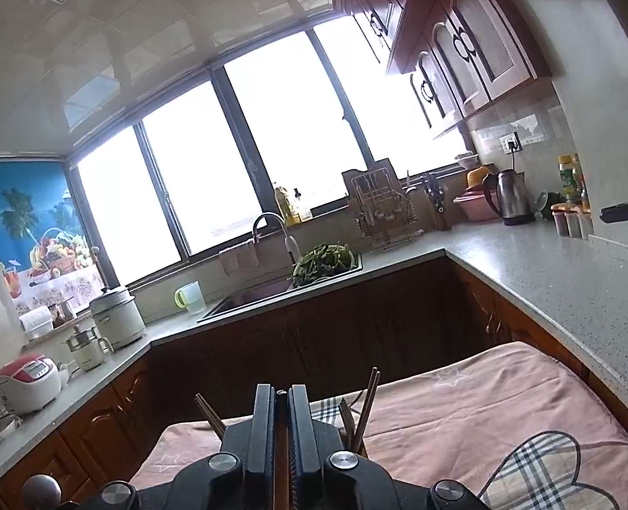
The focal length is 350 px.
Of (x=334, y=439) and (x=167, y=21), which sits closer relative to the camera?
(x=334, y=439)

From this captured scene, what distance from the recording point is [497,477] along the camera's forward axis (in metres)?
0.309

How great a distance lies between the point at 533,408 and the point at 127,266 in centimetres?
258.4

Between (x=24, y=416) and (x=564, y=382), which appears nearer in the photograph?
(x=564, y=382)

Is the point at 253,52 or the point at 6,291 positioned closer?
the point at 6,291

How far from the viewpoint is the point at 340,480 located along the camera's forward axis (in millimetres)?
70

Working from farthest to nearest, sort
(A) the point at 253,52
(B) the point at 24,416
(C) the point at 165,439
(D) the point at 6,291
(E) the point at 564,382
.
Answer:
(A) the point at 253,52, (D) the point at 6,291, (B) the point at 24,416, (C) the point at 165,439, (E) the point at 564,382

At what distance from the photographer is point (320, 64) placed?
1.975m

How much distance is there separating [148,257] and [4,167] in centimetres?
128.2

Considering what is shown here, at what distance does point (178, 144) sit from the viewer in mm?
2149

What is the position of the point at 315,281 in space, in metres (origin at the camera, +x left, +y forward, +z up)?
(-0.008, 1.514, -0.118)

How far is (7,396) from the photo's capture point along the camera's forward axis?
0.881m

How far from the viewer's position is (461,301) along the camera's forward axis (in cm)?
124.1

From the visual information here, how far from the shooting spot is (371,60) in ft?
6.365

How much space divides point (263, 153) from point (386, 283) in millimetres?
1218

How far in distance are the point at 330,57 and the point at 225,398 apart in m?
2.089

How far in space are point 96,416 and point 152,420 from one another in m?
0.347

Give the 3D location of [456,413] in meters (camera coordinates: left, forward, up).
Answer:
(-0.228, 0.461, -0.234)

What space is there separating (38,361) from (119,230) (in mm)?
1427

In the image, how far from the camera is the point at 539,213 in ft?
4.073

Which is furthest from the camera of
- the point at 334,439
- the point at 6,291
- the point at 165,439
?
the point at 6,291

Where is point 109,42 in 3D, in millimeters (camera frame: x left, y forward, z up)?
(970, 1278, 1133)

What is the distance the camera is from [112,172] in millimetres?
2211
